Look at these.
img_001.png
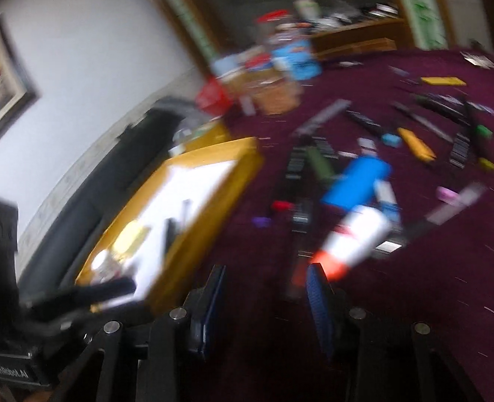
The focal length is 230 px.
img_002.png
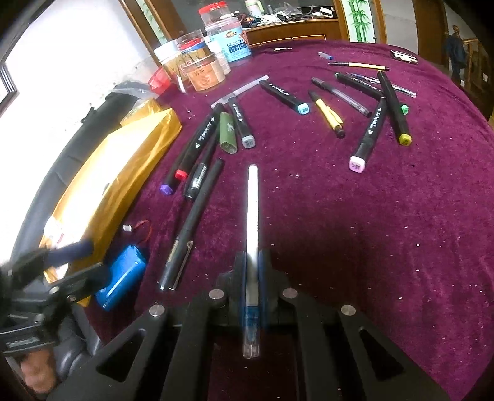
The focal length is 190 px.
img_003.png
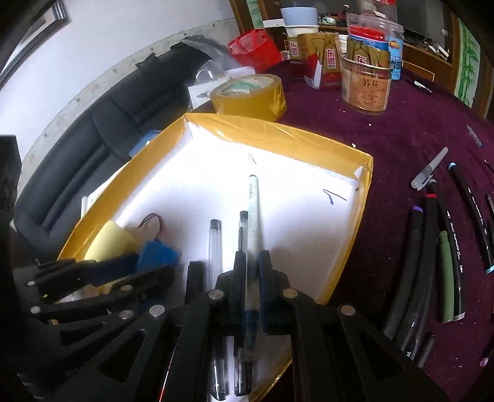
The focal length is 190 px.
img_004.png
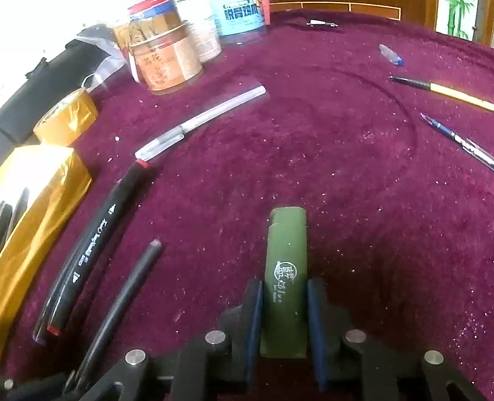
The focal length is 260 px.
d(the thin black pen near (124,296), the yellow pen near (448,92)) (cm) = 34.9
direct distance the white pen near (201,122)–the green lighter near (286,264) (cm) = 16.4
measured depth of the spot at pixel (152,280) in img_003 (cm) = 11.0
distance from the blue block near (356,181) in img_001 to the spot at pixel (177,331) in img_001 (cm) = 19.5
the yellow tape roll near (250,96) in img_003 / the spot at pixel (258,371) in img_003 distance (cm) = 27.6
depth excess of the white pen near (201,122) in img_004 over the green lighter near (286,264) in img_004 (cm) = 11.2
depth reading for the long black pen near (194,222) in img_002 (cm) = 15.8
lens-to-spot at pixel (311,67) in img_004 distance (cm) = 28.2
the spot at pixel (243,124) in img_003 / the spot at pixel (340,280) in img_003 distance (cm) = 17.3
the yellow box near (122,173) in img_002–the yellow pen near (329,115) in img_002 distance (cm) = 25.2
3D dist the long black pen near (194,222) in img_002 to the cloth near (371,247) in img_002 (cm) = 13.9
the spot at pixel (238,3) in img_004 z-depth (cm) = 33.5
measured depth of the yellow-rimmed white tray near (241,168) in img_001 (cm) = 30.9
